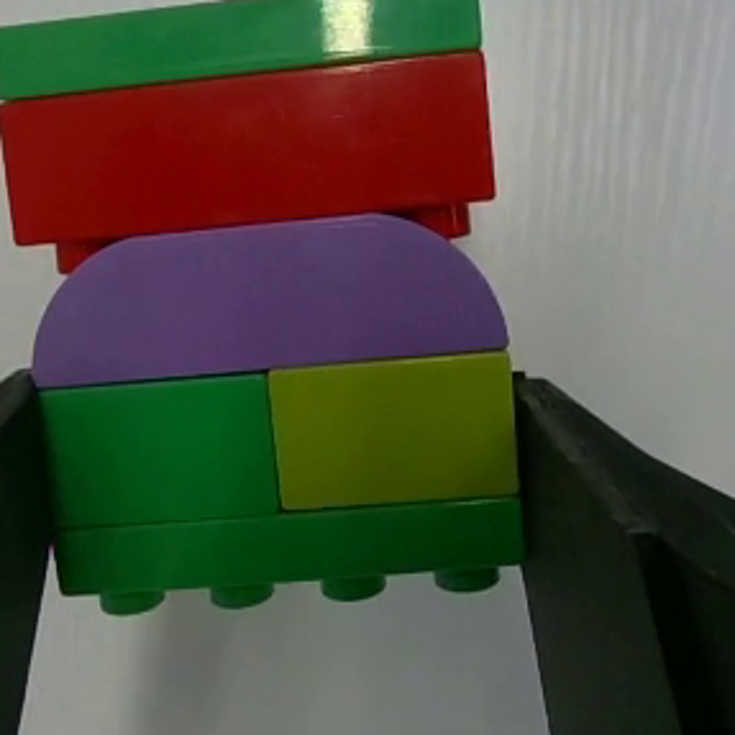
If a line-scan sensor read this frame column by column starting from the left edge, which would it capture first, the block seen at (x=411, y=16) or the green brick seen at (x=154, y=452)? Answer in JSON. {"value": "the green brick"}
Cutting away the image from the bottom up, is the block seen at (x=411, y=16) gone before the green brick seen at (x=154, y=452)? Answer in JSON. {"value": "no"}
If the robot visits the green brick seen at (x=154, y=452) first and then the block seen at (x=411, y=16), which way does it travel between them, left or right? Answer in JSON. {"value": "right"}
